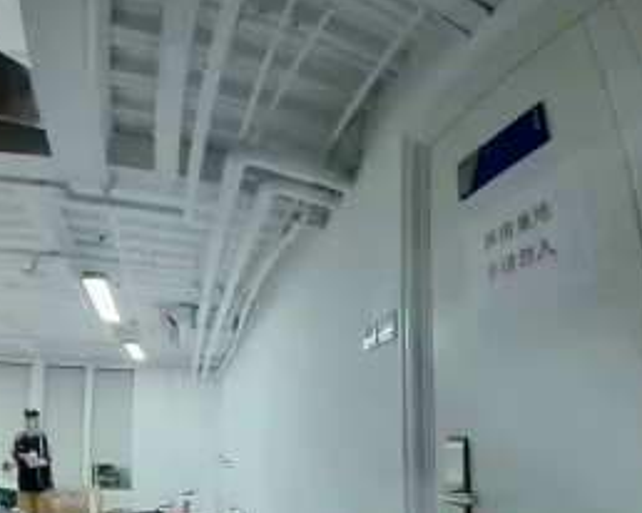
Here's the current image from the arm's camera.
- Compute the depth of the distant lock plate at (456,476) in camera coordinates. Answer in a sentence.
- The camera sees the distant lock plate at (456,476) at a depth of 26.2 inches.
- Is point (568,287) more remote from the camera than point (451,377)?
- nope
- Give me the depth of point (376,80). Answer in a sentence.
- The distance between the lens and point (376,80) is 67.5 inches.
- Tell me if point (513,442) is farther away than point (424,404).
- nope
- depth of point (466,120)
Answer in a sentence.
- In this image, the depth of point (466,120) is roughly 39.6 inches.
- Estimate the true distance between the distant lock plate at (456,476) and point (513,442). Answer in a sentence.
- The segment joining the distant lock plate at (456,476) and point (513,442) has a length of 7.3 inches.
